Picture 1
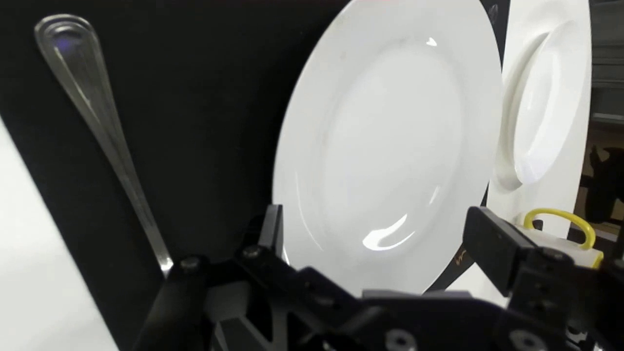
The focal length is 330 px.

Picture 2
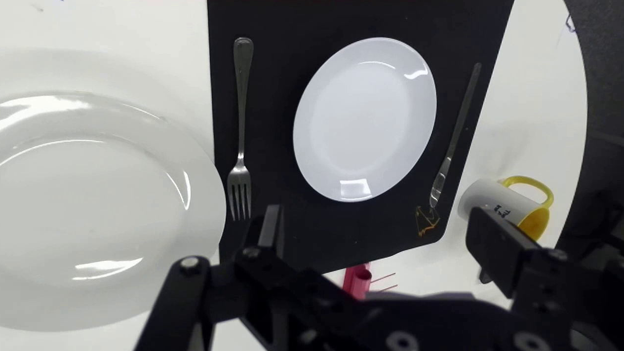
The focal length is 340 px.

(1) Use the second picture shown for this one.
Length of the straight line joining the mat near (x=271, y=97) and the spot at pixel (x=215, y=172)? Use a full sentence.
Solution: The 3D distance between the mat near (x=271, y=97) and the spot at pixel (x=215, y=172) comes to 9.3 centimetres.
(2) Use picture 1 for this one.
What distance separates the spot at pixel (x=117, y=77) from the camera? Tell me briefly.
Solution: The depth of the spot at pixel (x=117, y=77) is 13.2 centimetres.
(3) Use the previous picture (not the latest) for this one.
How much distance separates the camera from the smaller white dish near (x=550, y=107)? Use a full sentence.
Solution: Seen from the camera, the smaller white dish near (x=550, y=107) lies at a depth of 43.4 centimetres.
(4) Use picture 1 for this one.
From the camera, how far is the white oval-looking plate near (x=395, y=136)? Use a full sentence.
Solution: From the lens, the white oval-looking plate near (x=395, y=136) is about 24.2 centimetres away.
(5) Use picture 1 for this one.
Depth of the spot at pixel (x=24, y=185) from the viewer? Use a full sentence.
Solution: The picture puts the spot at pixel (x=24, y=185) at a depth of 12.5 centimetres.
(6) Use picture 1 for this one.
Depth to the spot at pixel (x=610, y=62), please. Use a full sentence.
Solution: Looking through the camera, the spot at pixel (x=610, y=62) is about 221.3 centimetres away.
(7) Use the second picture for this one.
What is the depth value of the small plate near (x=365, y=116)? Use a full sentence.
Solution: Seen from the camera, the small plate near (x=365, y=116) lies at a depth of 39.3 centimetres.
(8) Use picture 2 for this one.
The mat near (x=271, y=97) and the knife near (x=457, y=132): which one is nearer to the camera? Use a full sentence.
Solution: The mat near (x=271, y=97) and the knife near (x=457, y=132) differ in depth, and the closer of them is the mat.
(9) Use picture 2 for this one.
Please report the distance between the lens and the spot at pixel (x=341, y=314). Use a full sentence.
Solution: Looking through the camera, the spot at pixel (x=341, y=314) is about 8.2 centimetres away.
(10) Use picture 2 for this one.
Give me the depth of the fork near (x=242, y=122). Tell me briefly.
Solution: The depth of the fork near (x=242, y=122) is 33.1 centimetres.
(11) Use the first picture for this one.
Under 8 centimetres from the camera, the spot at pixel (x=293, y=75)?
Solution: No.
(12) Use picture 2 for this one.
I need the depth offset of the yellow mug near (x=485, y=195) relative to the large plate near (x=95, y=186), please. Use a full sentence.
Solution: Relative to the large plate near (x=95, y=186), the yellow mug near (x=485, y=195) is further back by 22.4 centimetres.
